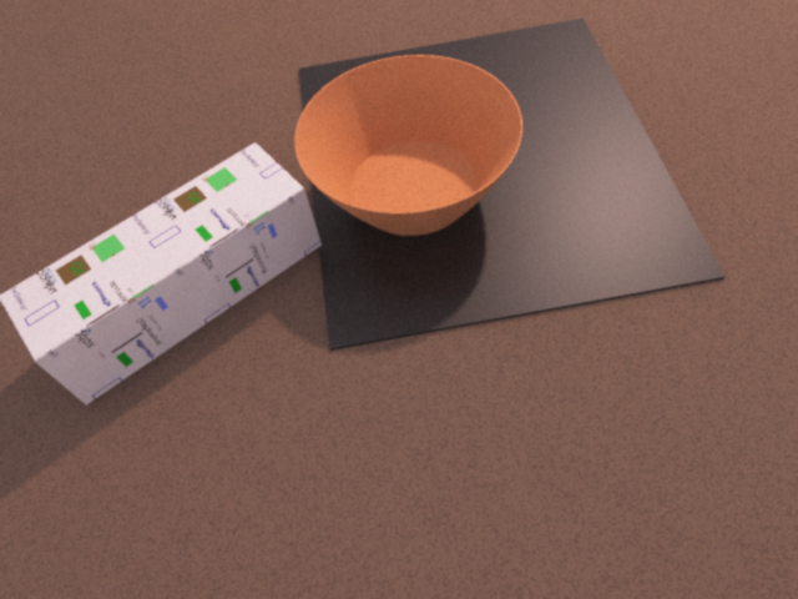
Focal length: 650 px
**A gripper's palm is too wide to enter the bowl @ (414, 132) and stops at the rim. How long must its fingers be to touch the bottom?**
around 62 millimeters

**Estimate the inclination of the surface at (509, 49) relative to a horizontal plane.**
around 0 deg

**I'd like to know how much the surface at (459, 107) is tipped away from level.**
around 61 deg

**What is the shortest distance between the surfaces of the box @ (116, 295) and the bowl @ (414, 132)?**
around 7 millimeters

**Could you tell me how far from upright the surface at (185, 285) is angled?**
around 0 deg

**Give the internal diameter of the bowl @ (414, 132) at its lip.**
around 169 millimeters

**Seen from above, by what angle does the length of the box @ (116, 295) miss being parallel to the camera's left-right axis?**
around 40 deg

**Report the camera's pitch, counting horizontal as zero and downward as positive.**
around 56 deg

